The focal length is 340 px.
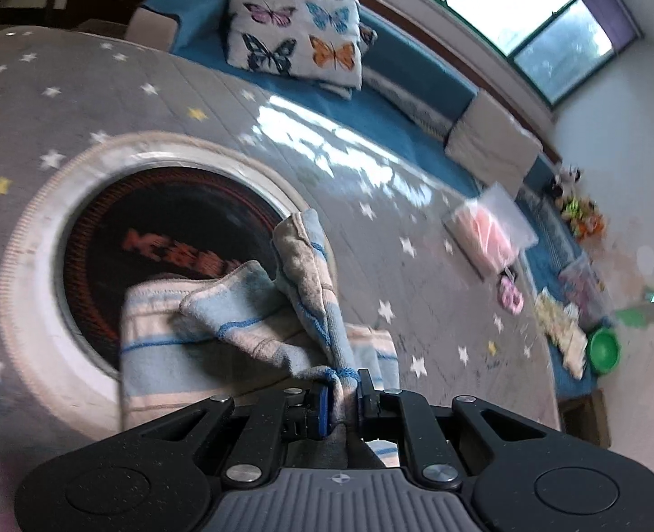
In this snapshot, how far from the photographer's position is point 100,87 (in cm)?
32.2

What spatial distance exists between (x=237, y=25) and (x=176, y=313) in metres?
1.369

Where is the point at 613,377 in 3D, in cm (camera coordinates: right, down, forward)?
(161.8, 58.9, 133.5)

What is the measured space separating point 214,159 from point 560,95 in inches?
127.16

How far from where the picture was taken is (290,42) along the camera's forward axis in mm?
1177

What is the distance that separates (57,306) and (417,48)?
6.196 ft

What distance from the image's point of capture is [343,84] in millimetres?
1364

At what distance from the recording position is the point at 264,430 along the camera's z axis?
0.267 ft

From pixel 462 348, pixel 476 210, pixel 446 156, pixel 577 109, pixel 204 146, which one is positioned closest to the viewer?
pixel 204 146

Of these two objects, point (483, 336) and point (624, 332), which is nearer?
point (483, 336)

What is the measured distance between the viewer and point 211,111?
0.398 m

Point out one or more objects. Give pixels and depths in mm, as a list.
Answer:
- table (385, 195): 491 mm
- round black inset (159, 231): 279 mm
- cloth (313, 290): 161 mm
- butterfly cushion (295, 41): 1183 mm

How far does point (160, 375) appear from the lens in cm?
20.1

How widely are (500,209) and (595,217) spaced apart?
6.548ft

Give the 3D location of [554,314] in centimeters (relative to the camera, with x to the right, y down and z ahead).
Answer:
(110.7, 21.3, 138.0)

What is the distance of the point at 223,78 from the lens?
1.498 ft

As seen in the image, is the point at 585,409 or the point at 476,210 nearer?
the point at 476,210

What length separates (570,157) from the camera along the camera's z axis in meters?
2.112
